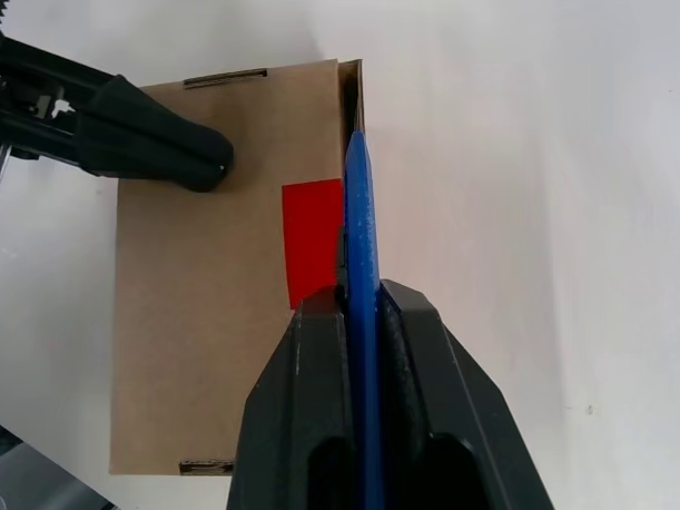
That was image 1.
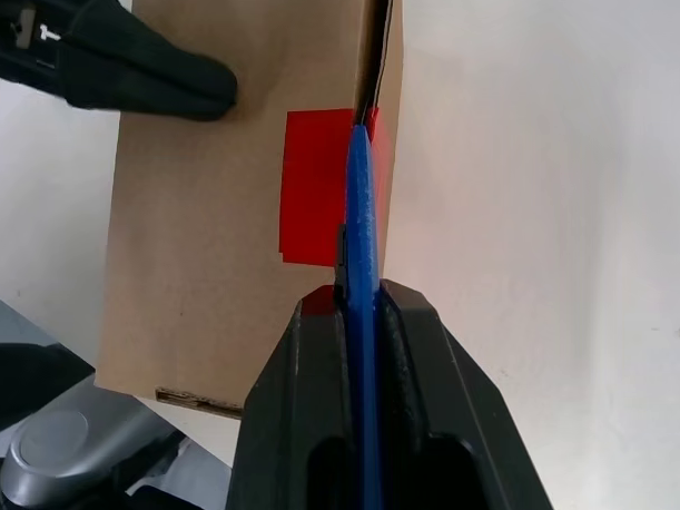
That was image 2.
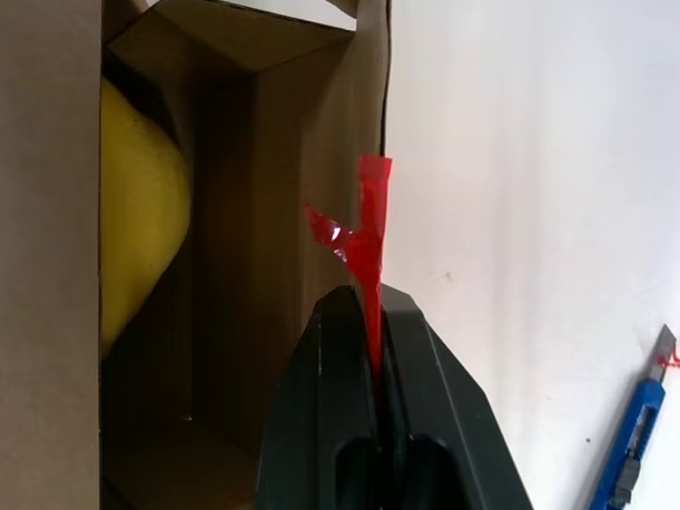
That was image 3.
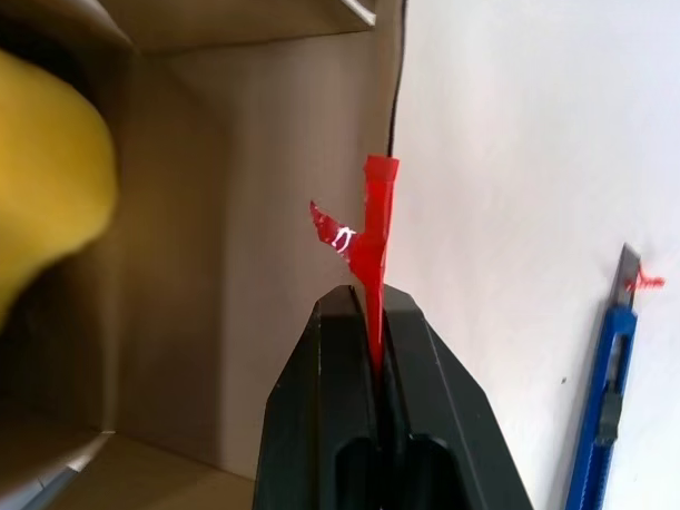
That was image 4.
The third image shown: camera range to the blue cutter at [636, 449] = 0.21 m
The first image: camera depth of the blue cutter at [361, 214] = 0.09 m
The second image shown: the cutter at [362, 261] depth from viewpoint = 0.08 m
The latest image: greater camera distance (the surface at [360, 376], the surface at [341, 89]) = The surface at [341, 89]
